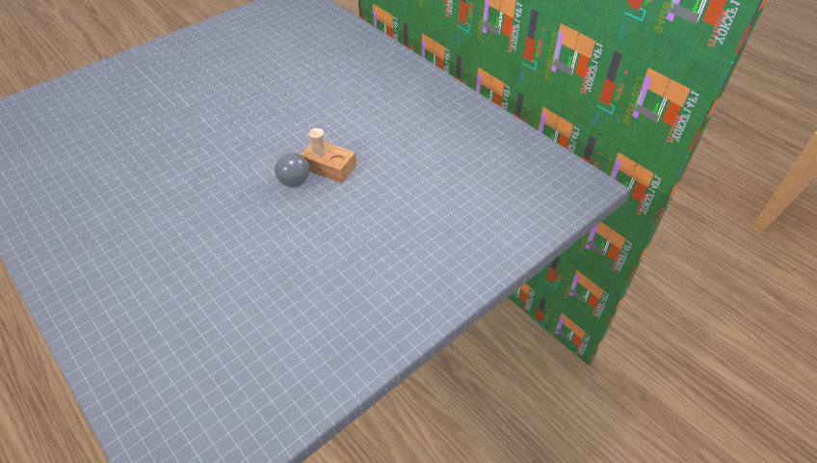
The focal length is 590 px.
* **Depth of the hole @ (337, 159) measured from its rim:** 4 millimeters
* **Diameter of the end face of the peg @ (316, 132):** 24 millimeters
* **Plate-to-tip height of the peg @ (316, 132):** 42 millimeters
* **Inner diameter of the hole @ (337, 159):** 24 millimeters
